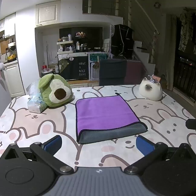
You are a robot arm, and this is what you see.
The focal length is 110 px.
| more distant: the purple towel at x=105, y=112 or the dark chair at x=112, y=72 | dark chair |
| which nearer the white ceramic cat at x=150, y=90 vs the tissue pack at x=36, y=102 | tissue pack |
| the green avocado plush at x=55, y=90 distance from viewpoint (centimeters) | 59 |
